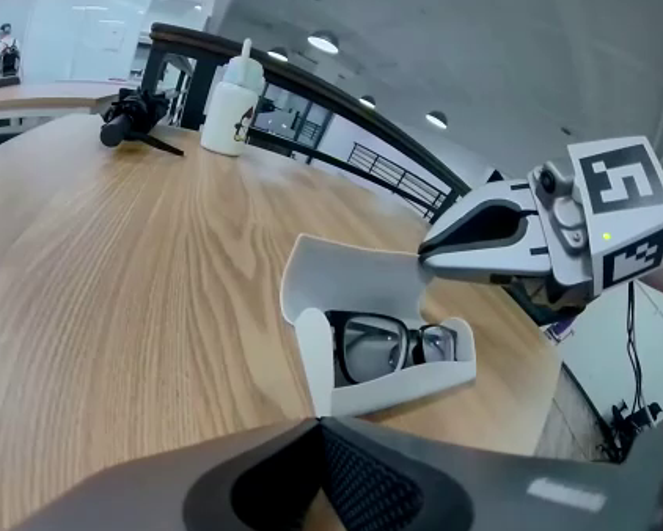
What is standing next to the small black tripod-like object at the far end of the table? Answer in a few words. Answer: A white bottle
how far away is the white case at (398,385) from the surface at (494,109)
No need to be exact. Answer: The white case at (398,385) lies at a distance from the surface at (494,109) of about 5.95 m.
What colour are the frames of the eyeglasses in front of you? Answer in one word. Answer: Black
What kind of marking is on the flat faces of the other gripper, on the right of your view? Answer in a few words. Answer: Black and white square marker patterns
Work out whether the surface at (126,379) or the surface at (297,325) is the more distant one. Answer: Comparing the surface at (297,325) and the surface at (126,379), the more distant object is the surface at (297,325).
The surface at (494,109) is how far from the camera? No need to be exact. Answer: The surface at (494,109) sits 3.91 m from the camera.
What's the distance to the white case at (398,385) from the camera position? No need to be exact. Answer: The camera is separated from the white case at (398,385) by 0.13 m.
